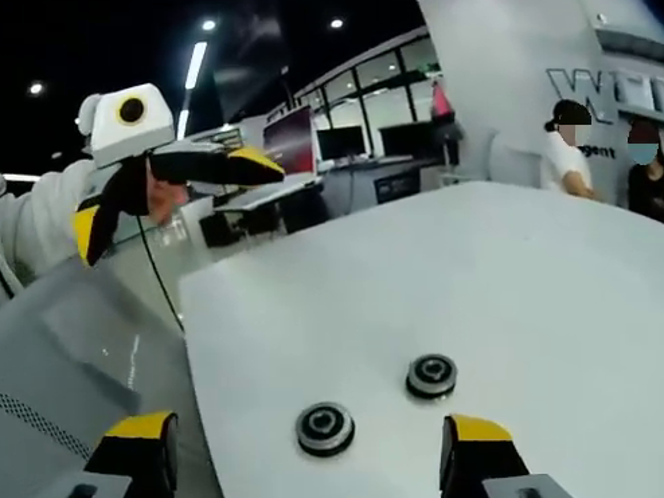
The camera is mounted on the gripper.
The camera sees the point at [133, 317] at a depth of 30.8 centimetres.
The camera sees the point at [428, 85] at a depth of 292.2 centimetres.
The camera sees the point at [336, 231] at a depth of 69.1 centimetres.
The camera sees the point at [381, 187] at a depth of 223.6 centimetres.
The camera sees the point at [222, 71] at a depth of 87.8 centimetres.
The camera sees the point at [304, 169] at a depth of 83.3 centimetres.
